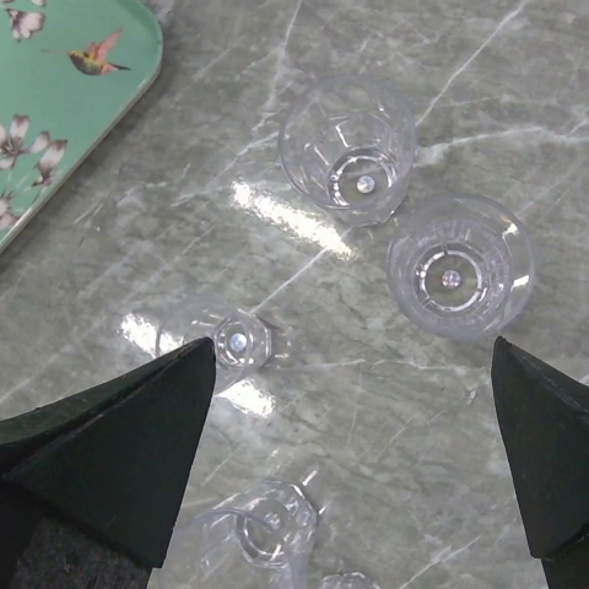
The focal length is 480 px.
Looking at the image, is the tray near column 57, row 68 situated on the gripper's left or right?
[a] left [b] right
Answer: a
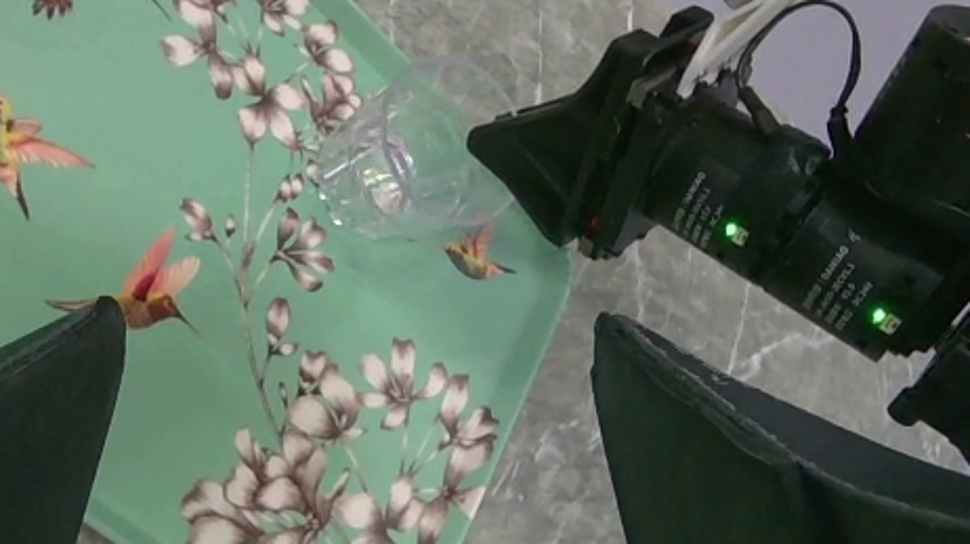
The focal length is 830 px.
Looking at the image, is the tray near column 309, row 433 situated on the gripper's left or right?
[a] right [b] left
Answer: b
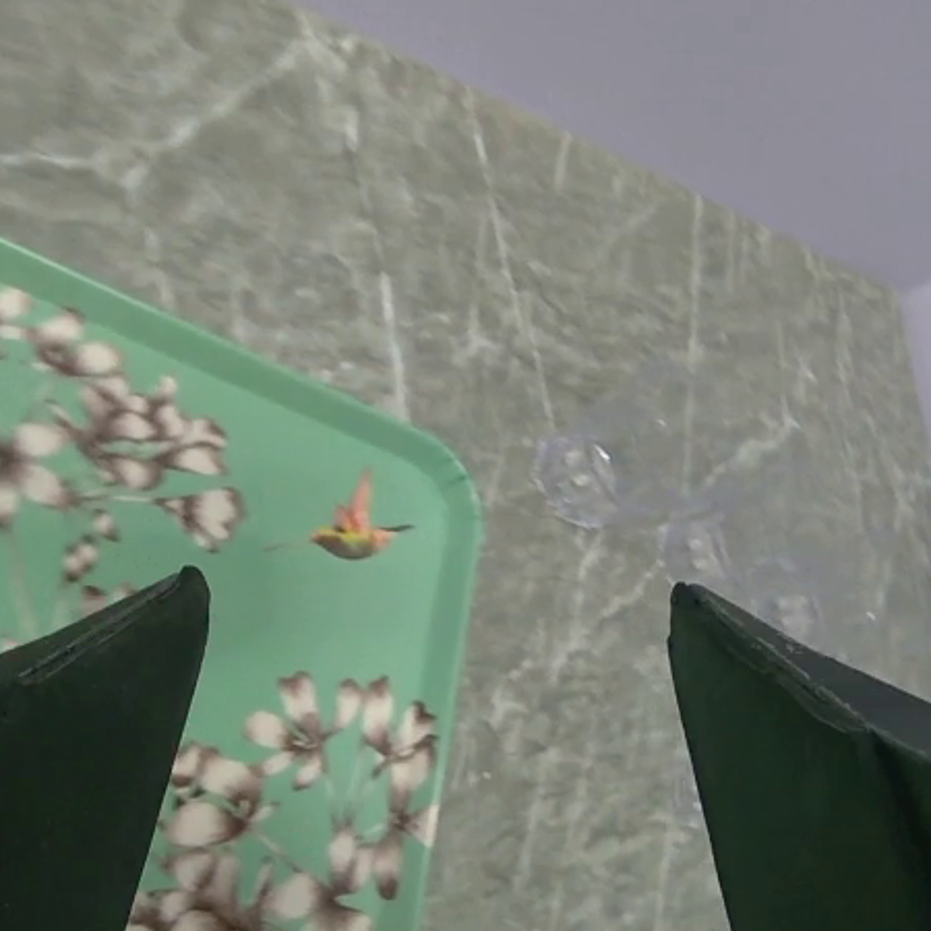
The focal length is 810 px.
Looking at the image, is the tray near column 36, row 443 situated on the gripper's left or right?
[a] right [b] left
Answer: b
